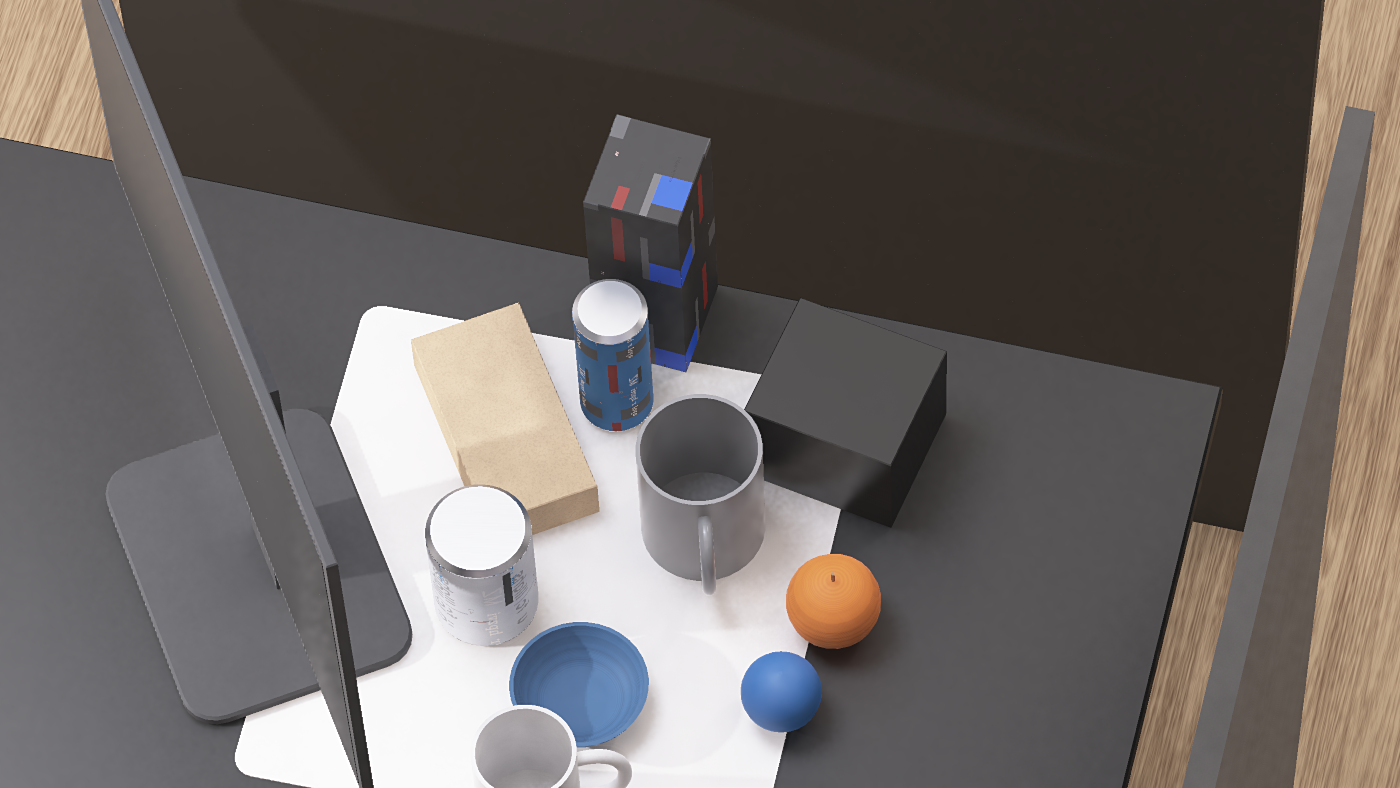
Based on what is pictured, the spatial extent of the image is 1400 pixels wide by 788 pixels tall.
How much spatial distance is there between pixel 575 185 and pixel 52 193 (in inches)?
22.95

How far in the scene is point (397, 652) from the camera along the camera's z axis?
14.752 feet

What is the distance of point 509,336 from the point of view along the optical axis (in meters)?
4.587

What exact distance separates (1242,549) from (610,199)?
0.589m

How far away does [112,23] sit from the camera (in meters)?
4.212

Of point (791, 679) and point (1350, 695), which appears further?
point (1350, 695)

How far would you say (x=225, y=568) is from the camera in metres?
4.533

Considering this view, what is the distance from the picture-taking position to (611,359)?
14.751 ft

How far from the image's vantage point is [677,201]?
444.5 cm

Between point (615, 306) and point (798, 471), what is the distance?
18.0cm

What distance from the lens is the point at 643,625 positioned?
14.806 feet

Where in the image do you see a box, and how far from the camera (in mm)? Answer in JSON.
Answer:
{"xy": [848, 411], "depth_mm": 4488}

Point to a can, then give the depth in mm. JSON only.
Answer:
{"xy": [613, 355], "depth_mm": 4491}

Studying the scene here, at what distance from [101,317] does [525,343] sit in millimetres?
319

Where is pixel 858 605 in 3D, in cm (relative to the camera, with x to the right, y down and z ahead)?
(11.1, 14.8, 445.5)

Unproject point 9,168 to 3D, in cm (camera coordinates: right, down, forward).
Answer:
(-51.0, -16.7, 471.7)

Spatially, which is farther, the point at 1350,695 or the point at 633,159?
the point at 1350,695

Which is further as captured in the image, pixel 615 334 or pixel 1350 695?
pixel 1350 695

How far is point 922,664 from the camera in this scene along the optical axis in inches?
176.89
